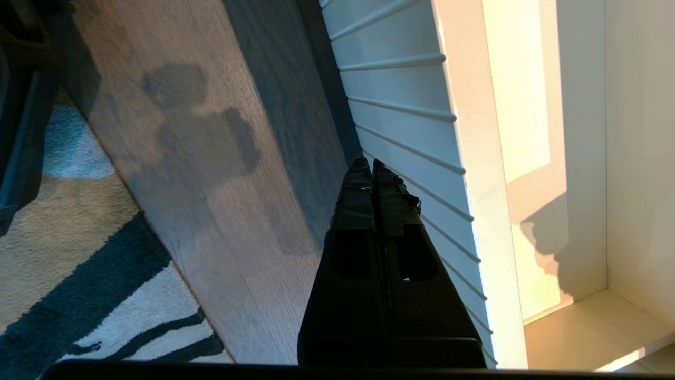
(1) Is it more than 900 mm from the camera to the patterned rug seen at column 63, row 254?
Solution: No
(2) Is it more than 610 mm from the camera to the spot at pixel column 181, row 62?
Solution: No
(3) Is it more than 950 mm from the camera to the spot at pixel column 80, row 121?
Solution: No
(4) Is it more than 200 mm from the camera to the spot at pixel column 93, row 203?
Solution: Yes
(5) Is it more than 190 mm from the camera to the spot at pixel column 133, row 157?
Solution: Yes
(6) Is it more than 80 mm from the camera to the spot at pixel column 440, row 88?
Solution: Yes
